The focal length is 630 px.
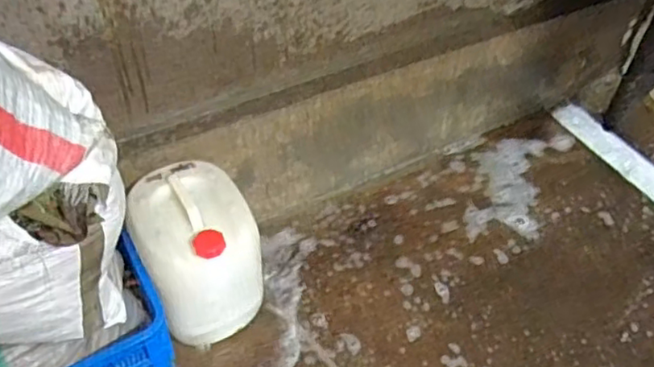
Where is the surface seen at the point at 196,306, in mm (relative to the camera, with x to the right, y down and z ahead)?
(-292, 274, 1398)

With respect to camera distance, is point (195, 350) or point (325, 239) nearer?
point (195, 350)

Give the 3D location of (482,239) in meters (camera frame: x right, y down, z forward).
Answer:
(0.452, 0.163, 1.826)

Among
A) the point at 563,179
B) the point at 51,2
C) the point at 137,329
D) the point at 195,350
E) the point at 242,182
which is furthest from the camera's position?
the point at 563,179

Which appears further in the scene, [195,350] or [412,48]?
[412,48]

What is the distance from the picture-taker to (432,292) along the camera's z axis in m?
1.694

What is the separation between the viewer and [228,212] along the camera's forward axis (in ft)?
4.474

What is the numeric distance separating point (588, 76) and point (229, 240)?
1501 millimetres

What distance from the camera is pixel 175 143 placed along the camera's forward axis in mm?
1520

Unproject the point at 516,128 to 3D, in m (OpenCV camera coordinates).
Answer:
(0.661, -0.192, 2.185)

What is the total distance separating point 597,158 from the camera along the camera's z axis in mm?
2107

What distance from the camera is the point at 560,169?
200.6 cm

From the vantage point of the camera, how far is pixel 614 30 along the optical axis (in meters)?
2.130

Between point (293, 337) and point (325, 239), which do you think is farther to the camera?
point (325, 239)

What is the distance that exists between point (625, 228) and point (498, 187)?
1.292 feet

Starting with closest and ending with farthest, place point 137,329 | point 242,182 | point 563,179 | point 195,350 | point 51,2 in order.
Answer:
point 51,2 < point 137,329 < point 195,350 < point 242,182 < point 563,179

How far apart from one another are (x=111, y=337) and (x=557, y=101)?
1.652 meters

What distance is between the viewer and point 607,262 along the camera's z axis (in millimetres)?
1819

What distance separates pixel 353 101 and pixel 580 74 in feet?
3.137

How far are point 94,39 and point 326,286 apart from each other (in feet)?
2.778

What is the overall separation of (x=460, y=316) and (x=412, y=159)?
22.24 inches

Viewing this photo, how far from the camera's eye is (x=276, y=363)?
1522 millimetres

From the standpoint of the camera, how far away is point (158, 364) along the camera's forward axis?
142.7 cm
